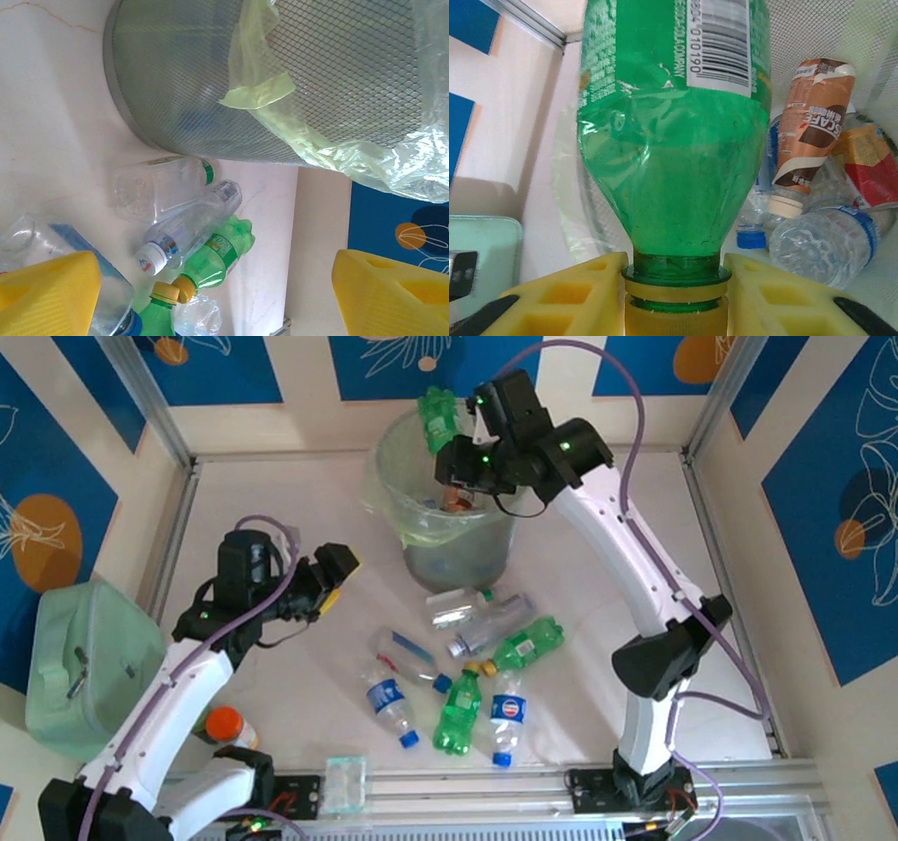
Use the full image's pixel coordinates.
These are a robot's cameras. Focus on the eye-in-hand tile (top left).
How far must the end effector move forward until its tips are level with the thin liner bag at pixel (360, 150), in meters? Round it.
0.08 meters.
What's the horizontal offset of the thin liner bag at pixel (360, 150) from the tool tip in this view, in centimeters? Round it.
8 centimeters to the right to line up with the thin liner bag at pixel (360, 150).
